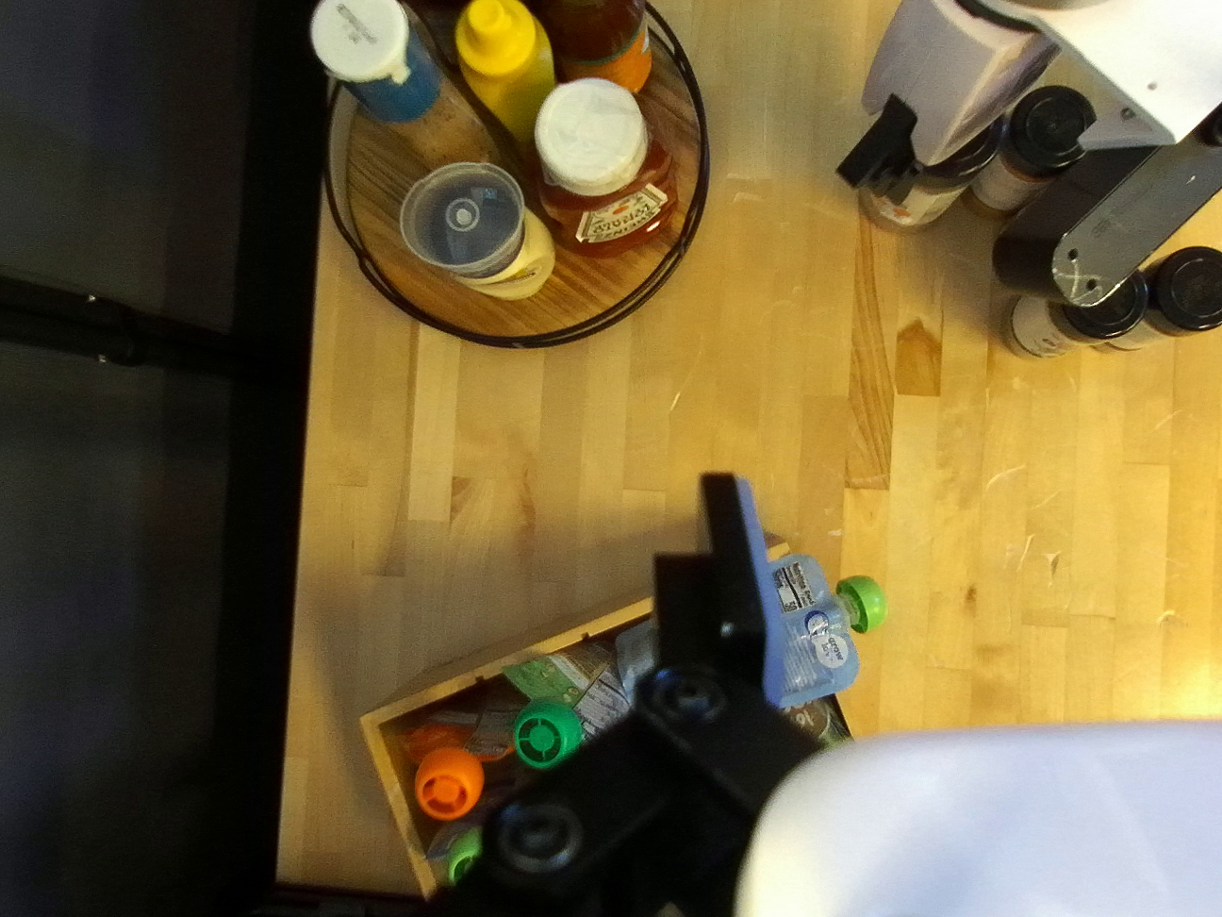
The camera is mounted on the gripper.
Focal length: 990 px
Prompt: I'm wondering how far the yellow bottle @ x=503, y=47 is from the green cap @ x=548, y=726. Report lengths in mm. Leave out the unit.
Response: 331

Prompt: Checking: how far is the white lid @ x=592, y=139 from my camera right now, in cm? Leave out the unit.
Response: 47.0

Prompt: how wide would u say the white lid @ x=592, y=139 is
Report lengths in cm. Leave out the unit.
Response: 5.2

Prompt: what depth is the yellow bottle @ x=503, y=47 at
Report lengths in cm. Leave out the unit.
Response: 48.2

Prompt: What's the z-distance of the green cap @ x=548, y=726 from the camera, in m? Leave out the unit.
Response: 0.482

